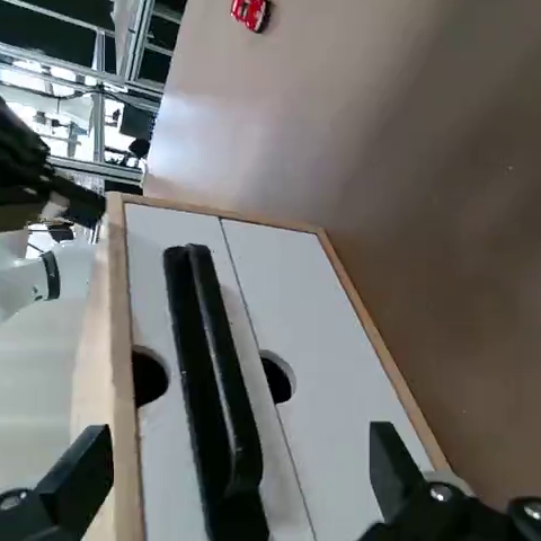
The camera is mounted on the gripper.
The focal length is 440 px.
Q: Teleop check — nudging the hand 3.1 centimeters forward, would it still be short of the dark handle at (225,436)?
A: Yes
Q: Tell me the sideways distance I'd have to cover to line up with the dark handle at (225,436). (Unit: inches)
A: Left 0.5 inches
